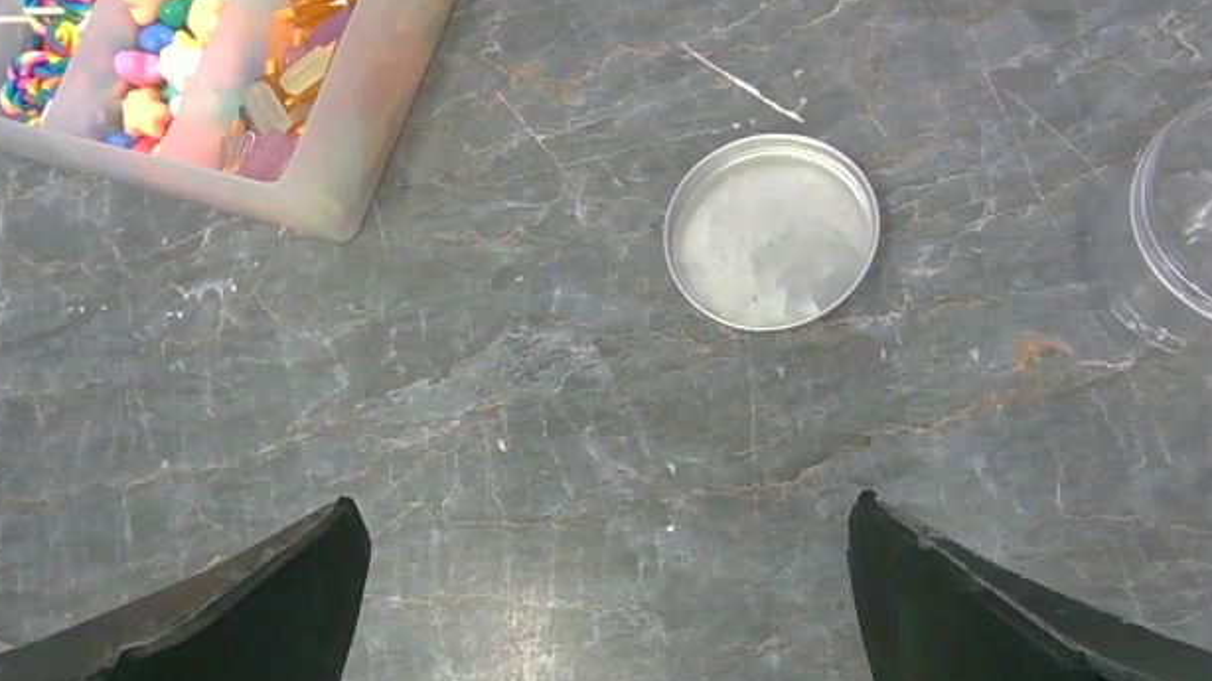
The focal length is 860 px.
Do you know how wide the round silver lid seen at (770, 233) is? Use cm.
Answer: About 8.8 centimeters.
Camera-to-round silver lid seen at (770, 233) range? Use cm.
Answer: It's 34.9 centimeters away.
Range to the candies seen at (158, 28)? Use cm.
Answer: Looks like 41.1 centimeters.
